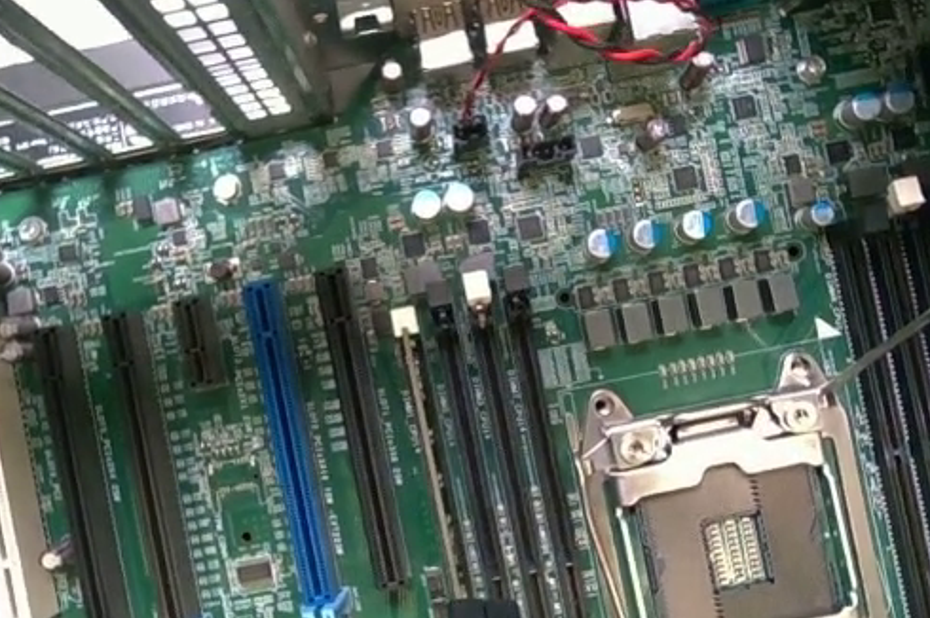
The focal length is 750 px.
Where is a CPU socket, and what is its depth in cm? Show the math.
Position in the image: (727, 512)
Edge pixels: (602, 578), (870, 525)
Size in pixels = sqrt((870 - 602)^2 + (578 - 525)^2) = 273 px
Actual size: about 7.7 cm
Distance = focal length * actual size / size in pixels = 750 * 7.7 / 273 = 21.2 cm
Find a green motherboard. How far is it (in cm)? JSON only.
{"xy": [124, 243], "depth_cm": 21.7}
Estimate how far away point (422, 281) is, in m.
0.211
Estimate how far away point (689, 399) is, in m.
0.212
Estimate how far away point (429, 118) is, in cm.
20.5
